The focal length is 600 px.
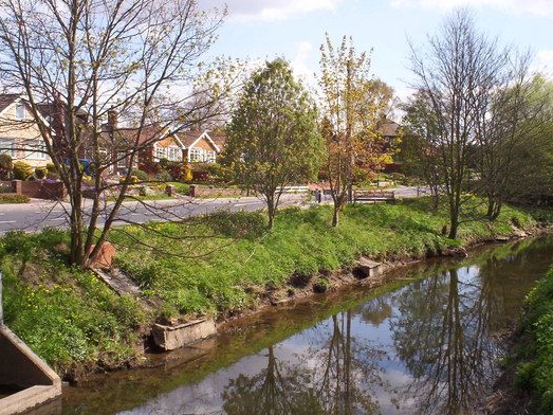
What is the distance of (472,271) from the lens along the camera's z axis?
24.3 meters

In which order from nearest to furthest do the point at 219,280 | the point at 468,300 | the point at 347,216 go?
the point at 219,280
the point at 468,300
the point at 347,216

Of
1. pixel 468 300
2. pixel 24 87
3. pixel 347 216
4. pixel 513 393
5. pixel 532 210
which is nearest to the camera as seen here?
pixel 513 393

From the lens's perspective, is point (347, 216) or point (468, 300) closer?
point (468, 300)

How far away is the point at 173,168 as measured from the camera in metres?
13.4

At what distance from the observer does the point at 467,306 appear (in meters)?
18.4

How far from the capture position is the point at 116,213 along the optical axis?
14441mm

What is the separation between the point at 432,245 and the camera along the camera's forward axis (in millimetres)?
27274

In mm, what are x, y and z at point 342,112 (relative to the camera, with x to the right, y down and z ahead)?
(2708, -3910, 24829)

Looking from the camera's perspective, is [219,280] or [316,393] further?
[219,280]

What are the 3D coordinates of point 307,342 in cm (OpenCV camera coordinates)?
(75, 329, 1467)

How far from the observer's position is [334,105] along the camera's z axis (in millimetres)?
24673

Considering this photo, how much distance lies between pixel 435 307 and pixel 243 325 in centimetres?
638

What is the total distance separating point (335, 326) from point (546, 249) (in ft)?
60.0

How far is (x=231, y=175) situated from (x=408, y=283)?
7.46m

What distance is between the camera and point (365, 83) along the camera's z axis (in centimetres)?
2475

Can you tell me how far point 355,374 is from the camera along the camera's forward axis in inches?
491

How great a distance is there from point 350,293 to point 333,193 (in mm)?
6425

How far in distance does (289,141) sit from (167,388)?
12254 millimetres

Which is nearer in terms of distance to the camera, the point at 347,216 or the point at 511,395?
the point at 511,395

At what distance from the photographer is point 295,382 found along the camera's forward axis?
1188 centimetres

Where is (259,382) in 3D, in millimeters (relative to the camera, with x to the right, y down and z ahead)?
(-335, 3461, 11888)

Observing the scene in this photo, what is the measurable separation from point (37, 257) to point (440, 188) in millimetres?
25119
